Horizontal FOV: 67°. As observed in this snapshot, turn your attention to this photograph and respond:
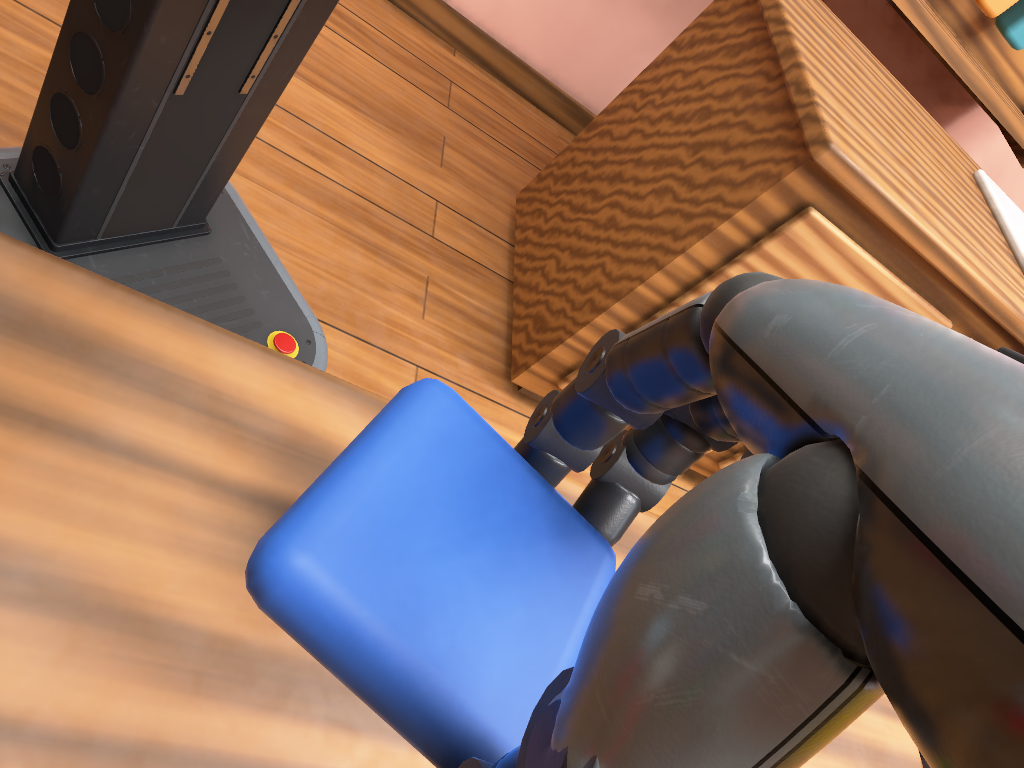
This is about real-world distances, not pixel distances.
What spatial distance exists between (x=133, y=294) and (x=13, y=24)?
1312mm

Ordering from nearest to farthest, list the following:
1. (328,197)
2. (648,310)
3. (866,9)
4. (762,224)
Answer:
(762,224) < (648,310) < (328,197) < (866,9)

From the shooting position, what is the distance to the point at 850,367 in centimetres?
9.0

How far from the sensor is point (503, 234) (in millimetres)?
2038

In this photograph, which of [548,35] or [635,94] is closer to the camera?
[635,94]

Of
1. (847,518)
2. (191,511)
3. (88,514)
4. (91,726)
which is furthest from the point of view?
(191,511)

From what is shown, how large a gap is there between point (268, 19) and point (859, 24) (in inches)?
80.85

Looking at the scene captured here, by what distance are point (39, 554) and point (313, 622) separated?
10.33 inches

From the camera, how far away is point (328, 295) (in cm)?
155.0

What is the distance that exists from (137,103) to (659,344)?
823 millimetres

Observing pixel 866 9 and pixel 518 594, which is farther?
pixel 866 9

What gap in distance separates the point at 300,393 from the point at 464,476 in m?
0.312

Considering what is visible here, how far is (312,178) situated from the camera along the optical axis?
1679mm

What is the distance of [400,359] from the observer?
1592 millimetres

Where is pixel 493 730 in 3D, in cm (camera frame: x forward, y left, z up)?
(14.7, 0.4, -6.6)

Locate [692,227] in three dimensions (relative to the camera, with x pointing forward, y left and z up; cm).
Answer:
(139.0, -32.4, 28.1)

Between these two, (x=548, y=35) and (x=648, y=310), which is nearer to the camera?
(x=648, y=310)

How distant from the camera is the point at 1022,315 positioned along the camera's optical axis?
56.88 inches

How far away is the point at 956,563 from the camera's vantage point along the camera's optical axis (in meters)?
0.063

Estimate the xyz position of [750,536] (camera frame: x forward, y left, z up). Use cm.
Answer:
(8.3, -2.6, -1.6)

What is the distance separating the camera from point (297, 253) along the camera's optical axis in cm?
155.0

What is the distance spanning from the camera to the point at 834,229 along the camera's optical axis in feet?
4.268

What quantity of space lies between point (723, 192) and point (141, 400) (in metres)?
1.163
